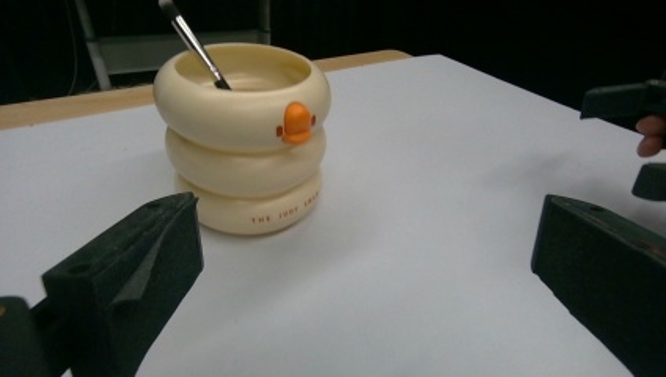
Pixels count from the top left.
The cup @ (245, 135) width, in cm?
around 9.6 cm
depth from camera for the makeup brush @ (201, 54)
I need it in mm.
around 196 mm
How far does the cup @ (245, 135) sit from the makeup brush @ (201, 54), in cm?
around 6.3 cm
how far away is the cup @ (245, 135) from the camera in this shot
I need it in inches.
around 6.8 in
